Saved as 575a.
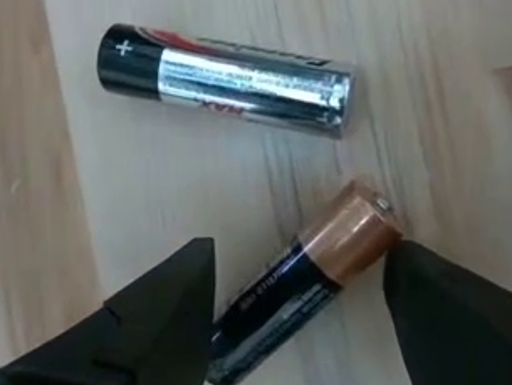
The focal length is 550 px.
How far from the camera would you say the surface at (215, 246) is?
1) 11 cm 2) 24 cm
1
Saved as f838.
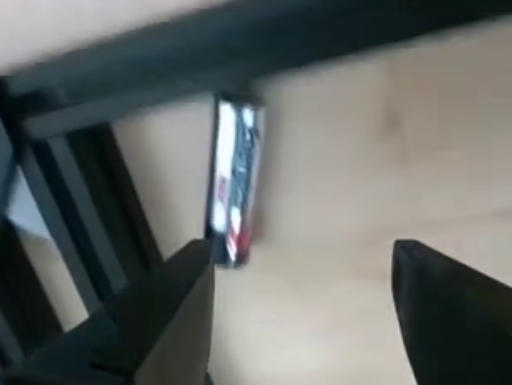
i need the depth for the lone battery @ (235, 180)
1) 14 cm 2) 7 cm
1
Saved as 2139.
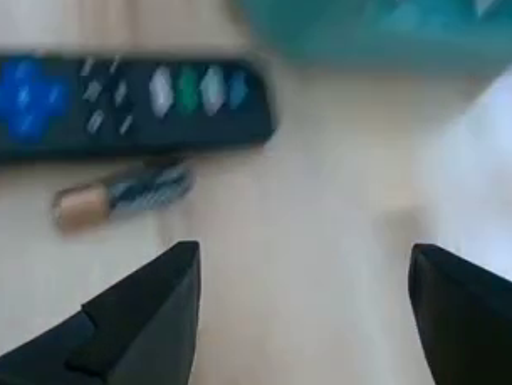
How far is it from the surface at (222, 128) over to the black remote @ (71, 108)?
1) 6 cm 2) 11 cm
1
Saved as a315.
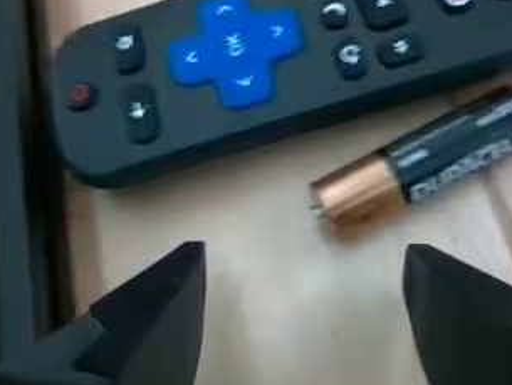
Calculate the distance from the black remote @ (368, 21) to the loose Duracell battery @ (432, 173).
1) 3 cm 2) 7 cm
1
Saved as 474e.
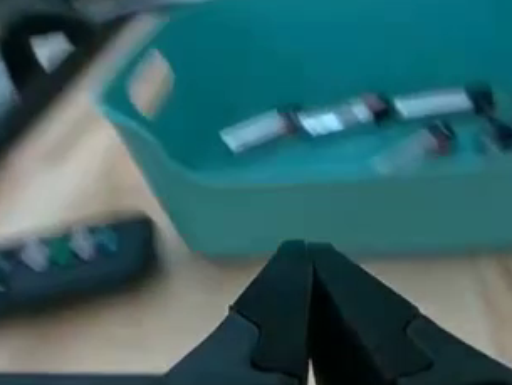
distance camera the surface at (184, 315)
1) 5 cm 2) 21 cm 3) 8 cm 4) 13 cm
2
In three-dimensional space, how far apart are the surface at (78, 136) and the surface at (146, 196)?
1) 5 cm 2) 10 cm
2
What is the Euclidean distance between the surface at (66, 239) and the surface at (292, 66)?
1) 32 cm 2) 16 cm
2
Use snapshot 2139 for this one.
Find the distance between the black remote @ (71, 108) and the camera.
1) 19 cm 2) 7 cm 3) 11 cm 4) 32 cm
1
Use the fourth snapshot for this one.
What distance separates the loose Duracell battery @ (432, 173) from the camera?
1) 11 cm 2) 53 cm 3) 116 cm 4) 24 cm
1
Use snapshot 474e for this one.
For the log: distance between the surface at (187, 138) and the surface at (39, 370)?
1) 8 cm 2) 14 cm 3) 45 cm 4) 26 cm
2
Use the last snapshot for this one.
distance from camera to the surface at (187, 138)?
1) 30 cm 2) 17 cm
1
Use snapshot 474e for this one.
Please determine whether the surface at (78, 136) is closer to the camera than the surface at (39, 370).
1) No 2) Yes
1
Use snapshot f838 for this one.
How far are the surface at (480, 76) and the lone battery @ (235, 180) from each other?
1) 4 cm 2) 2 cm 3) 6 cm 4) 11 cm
3
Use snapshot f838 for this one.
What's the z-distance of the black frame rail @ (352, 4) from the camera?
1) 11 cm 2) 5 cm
1
